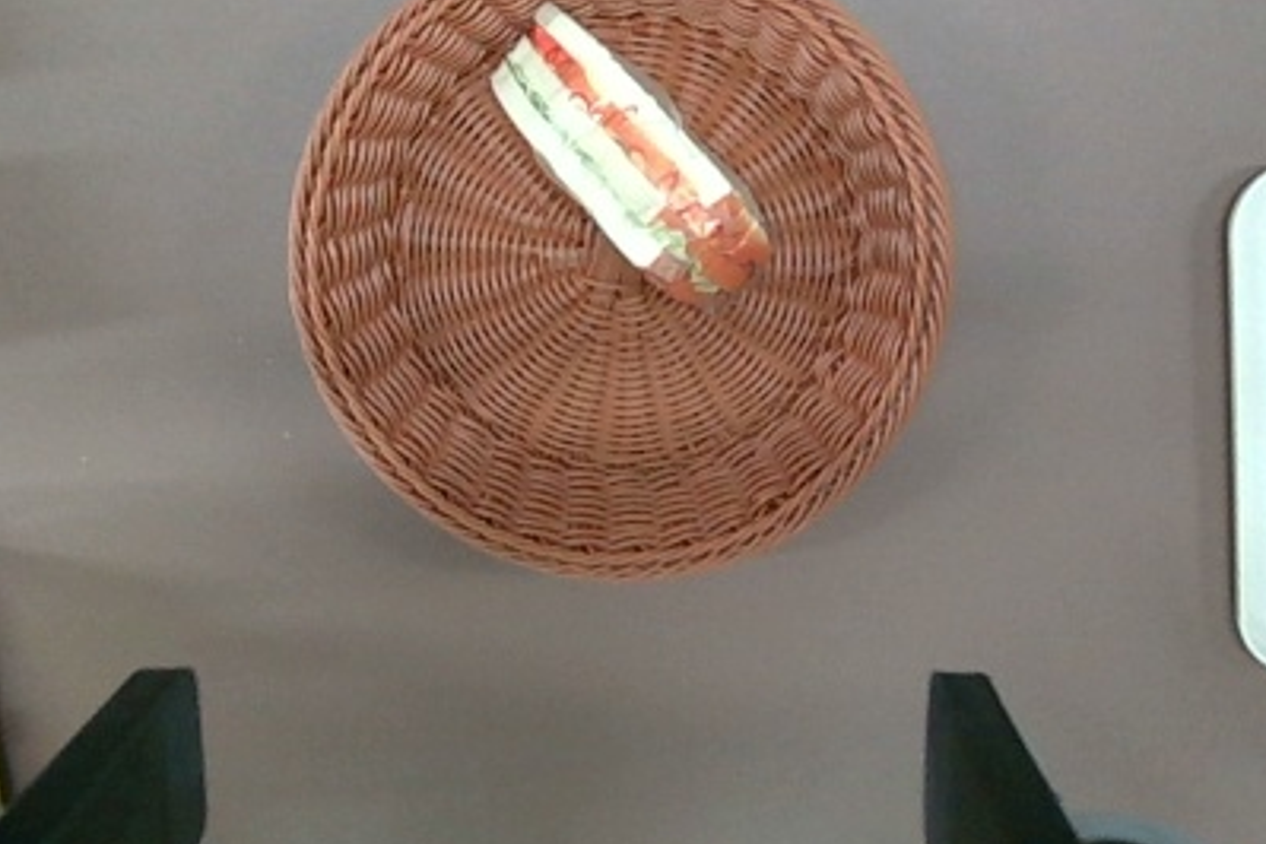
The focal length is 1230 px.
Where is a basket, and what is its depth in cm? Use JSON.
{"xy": [588, 423], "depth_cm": 60.1}
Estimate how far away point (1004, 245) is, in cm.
59.7
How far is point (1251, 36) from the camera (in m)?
0.579
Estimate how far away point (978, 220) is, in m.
0.595
